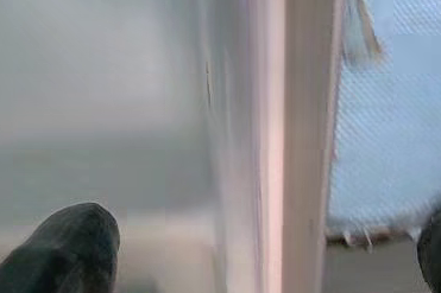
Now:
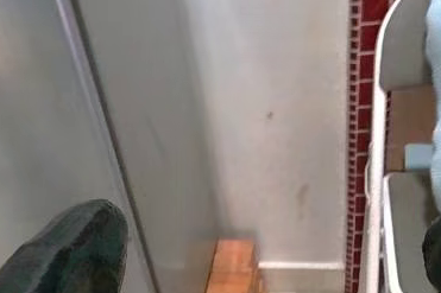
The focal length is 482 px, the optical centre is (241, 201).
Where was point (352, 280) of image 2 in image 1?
hidden
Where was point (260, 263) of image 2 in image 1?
hidden
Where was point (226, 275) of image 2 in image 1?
out of view
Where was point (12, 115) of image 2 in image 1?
out of view
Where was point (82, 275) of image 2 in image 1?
on the gripper
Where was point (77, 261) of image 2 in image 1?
on the gripper
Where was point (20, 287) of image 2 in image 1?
on the gripper
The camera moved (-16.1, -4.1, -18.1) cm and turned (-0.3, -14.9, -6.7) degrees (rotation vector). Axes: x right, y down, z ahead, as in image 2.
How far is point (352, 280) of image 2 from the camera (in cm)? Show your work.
In image 1: hidden, so can't triangulate
Estimated depth ≈ 114.6 cm
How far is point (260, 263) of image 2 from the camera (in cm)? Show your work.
In image 1: hidden, so can't triangulate
Estimated depth ≈ 119.1 cm
